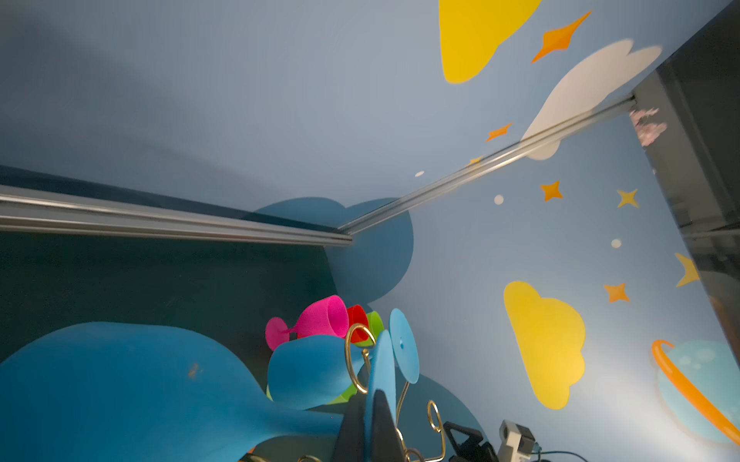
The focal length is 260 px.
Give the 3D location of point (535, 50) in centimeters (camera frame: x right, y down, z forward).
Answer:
(22.8, -25.9, 34.8)

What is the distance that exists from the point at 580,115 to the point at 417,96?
58.8 cm

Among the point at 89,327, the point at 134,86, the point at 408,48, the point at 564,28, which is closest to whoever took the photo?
the point at 89,327

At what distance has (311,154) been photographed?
0.40 m

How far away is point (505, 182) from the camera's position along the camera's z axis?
763 millimetres

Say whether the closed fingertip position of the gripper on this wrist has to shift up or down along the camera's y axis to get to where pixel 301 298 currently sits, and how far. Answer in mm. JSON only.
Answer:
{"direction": "down", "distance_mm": 56}

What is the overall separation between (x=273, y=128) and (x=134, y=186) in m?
0.19

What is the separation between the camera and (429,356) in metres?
0.86

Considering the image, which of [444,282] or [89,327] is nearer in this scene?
[89,327]

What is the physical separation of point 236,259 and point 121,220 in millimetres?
238

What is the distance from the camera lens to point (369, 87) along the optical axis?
0.30 metres

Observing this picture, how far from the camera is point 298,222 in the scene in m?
0.73

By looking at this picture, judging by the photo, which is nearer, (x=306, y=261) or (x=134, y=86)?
(x=134, y=86)

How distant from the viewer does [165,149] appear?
0.28 meters

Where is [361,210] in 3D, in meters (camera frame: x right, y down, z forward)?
(-0.010, -0.140, 0.842)

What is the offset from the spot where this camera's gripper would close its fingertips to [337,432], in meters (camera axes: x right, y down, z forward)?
(-0.009, 0.009, 0.001)

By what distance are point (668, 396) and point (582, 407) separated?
0.615 ft

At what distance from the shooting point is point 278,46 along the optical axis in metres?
0.22

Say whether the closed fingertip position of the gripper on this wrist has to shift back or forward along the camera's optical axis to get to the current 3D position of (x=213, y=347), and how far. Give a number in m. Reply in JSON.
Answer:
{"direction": "forward", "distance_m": 0.025}

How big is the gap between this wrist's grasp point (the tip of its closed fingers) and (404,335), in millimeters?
213

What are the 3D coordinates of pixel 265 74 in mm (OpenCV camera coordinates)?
(-91, -157, 239)

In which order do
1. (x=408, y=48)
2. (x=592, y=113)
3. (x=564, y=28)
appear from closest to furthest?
1. (x=408, y=48)
2. (x=564, y=28)
3. (x=592, y=113)

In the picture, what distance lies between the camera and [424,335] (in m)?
0.87

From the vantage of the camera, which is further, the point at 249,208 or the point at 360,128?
the point at 249,208

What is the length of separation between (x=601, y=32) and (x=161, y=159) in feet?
1.95

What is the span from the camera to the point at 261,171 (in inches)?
15.81

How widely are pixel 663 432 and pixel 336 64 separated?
107.4 cm
